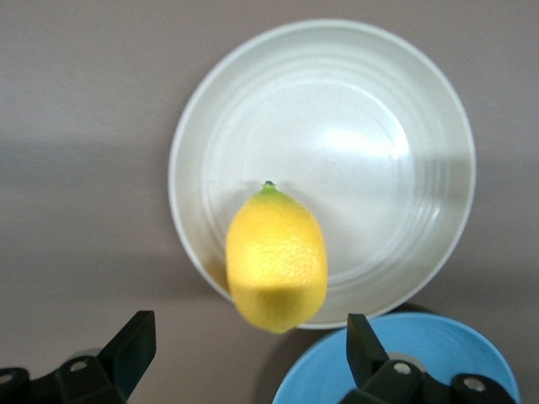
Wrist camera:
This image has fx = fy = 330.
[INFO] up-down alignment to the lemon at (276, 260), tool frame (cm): up 3.1
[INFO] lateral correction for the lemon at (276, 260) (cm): right 1.3
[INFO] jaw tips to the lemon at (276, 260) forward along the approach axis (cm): 1.7
